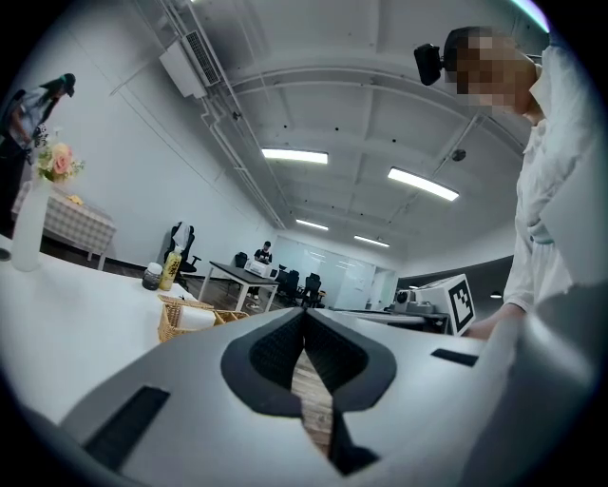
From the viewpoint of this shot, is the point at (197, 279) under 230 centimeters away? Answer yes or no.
no
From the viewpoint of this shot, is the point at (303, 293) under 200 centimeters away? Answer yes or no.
no
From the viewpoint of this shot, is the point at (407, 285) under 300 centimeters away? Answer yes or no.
no
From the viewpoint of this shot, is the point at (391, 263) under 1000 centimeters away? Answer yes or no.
yes
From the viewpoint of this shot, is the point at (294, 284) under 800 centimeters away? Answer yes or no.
yes
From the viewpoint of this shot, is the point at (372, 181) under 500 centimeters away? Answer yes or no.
yes
